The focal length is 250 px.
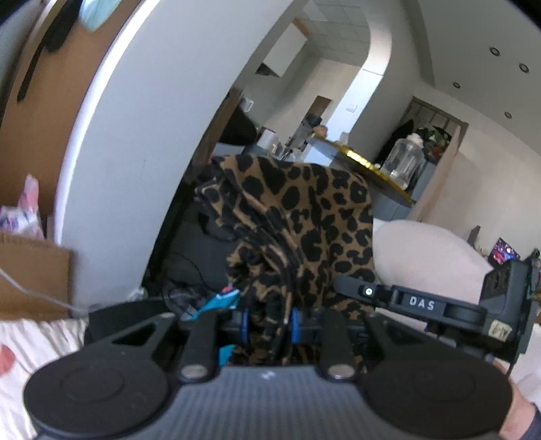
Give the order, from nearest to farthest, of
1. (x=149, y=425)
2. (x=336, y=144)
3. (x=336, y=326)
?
(x=149, y=425) → (x=336, y=326) → (x=336, y=144)

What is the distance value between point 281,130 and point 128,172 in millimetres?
2891

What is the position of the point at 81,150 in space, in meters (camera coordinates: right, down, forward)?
(-0.319, -0.149, 0.312)

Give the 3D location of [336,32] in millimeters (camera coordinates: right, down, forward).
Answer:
(765, -2374, 2063)

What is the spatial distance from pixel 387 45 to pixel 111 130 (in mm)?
2149

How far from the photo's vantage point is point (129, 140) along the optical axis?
0.366 meters

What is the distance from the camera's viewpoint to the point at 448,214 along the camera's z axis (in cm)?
190.2

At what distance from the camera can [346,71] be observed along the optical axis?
2.619 metres

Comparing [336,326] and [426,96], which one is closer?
[336,326]

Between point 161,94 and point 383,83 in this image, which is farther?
point 383,83

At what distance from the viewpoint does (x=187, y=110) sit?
15.96 inches

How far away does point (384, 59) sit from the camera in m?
1.457

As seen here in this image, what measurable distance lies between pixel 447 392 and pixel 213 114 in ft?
1.711

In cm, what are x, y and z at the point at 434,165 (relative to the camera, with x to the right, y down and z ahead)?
(151.6, -67.8, 186.8)

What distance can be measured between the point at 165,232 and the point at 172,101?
17.96 inches

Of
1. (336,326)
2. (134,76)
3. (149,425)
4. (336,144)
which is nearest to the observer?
(149,425)

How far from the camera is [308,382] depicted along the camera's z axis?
0.055 m

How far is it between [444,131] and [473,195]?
68.0 cm

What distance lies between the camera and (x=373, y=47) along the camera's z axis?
1498 millimetres

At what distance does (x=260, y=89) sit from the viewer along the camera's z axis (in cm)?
273.0

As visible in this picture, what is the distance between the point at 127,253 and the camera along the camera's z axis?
19.72 inches

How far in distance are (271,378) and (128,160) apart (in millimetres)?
456

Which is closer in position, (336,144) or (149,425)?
(149,425)
